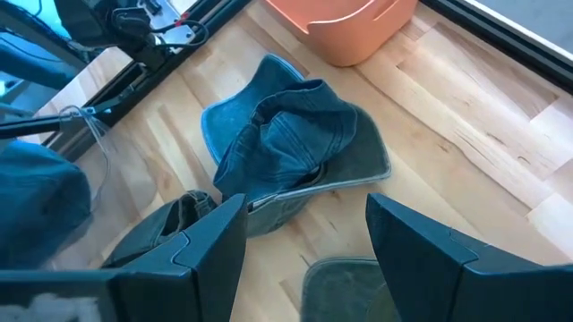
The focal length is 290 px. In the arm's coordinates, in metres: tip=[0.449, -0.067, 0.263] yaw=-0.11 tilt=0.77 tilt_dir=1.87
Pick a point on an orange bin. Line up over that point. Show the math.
Orange bin: at (343, 27)
Spot straight below the gripper: (377, 245)
Gap right in the image ≈ -0.002 m
Gap up in the image ≈ 0.232 m
Image right, in the arm's axes = (cos(yaw), sin(yaw)) = (cos(-0.11), sin(-0.11)) = (0.994, -0.110)
Image up, in the arm's axes = (-sin(yaw), cos(yaw)) = (0.110, 0.994)
Move = gap right × image right + gap up × image up = -0.002 × (0.994, -0.110) + 0.232 × (0.110, 0.994) = (0.024, 0.231) m
Goal = tip + move = (0.449, -0.067) + (0.024, 0.231) = (0.473, 0.164) m
Length of the move = √(0.024² + 0.231²) = 0.232 m
Lined up before the move (within 0.02 m)? 0.232 ≥ 0.02, so no
